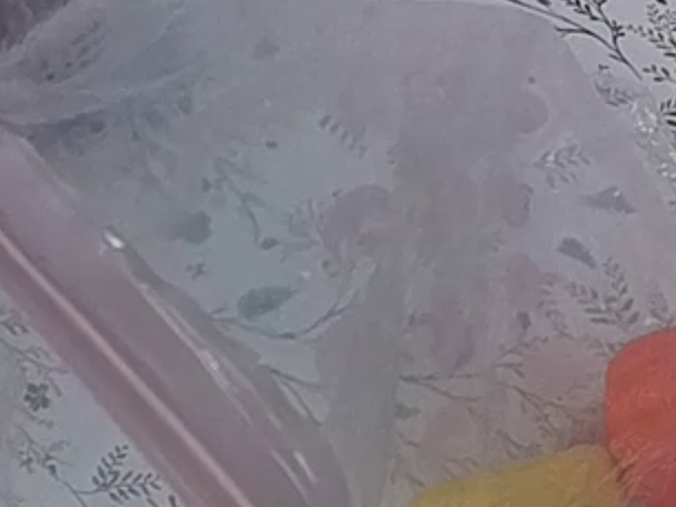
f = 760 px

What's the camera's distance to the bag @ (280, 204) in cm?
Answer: ~38.1 centimeters
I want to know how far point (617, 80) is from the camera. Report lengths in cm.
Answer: ~42.0 centimeters
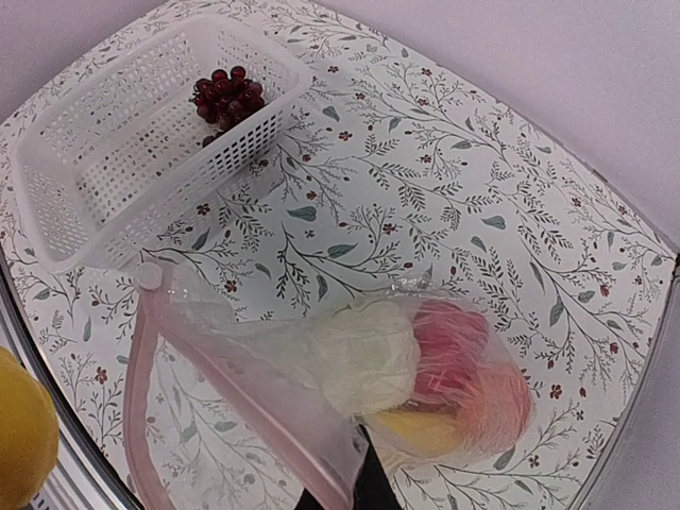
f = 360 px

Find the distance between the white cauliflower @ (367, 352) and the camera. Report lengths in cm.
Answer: ~25.5 centimeters
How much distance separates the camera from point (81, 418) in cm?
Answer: ~30.2 centimeters
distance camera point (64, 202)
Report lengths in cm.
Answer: ~38.5 centimeters
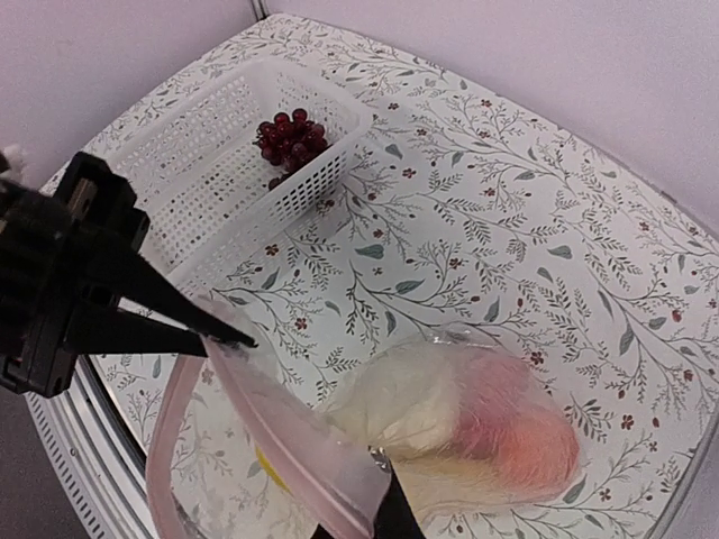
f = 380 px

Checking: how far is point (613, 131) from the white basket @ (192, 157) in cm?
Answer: ~63.3 centimeters
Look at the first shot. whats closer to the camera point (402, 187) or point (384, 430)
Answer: point (384, 430)
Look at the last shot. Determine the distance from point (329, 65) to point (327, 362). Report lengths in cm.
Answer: ~52.7 centimeters
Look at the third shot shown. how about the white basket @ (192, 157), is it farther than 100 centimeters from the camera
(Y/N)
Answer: N
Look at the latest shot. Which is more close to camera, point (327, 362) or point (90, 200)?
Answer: point (90, 200)
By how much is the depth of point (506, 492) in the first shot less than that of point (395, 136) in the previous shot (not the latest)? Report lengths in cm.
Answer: 16.9 centimeters
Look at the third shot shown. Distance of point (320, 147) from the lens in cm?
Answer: ~46.1 centimeters
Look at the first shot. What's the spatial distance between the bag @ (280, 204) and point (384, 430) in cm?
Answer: ~12.6 centimeters
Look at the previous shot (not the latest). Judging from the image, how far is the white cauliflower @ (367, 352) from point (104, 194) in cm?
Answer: ~40.4 centimeters
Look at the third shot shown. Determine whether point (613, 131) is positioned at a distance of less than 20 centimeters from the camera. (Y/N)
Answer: N
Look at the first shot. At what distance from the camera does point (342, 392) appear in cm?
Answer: ~33.9 centimeters
